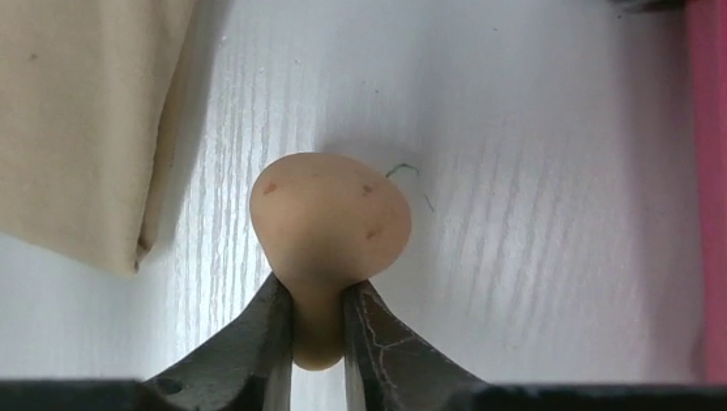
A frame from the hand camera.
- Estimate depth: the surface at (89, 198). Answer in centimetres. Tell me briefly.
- 15 cm or so.
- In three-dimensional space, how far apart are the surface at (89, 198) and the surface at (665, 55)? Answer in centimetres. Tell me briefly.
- Around 16 cm.
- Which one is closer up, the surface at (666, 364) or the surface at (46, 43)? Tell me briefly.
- The surface at (46, 43), I think.
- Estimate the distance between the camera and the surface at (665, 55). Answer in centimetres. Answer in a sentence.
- I'd estimate 15 cm.
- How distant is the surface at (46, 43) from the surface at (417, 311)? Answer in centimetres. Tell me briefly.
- roughly 13 cm
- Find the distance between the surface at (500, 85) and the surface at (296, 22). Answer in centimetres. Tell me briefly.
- About 6 cm apart.
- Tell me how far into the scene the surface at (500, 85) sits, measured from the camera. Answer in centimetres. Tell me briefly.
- 16 cm or so.
